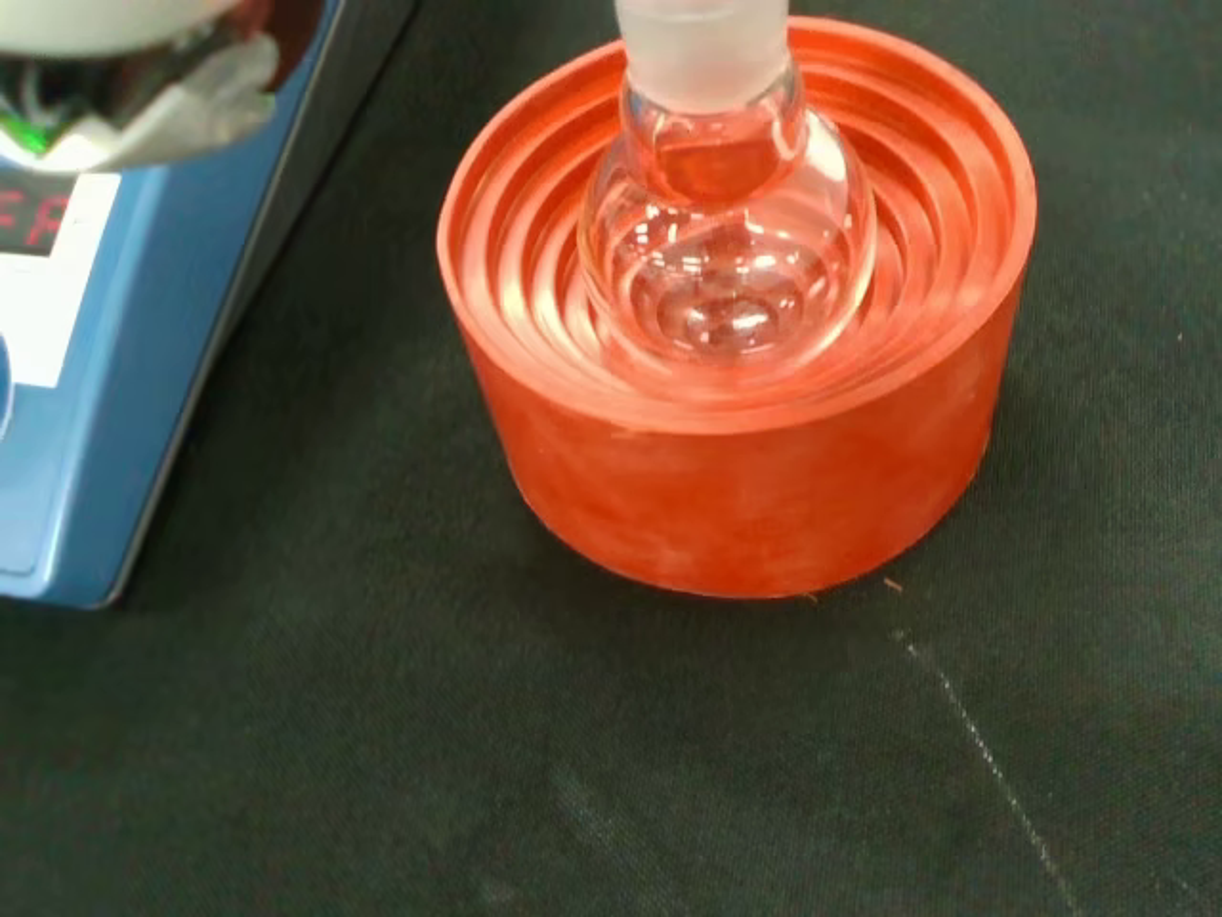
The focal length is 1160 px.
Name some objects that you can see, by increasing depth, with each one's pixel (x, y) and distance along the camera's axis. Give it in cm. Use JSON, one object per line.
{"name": "orange flask stand", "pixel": [810, 482], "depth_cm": 17.2}
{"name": "clear glass flask", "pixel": [728, 234], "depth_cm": 17.7}

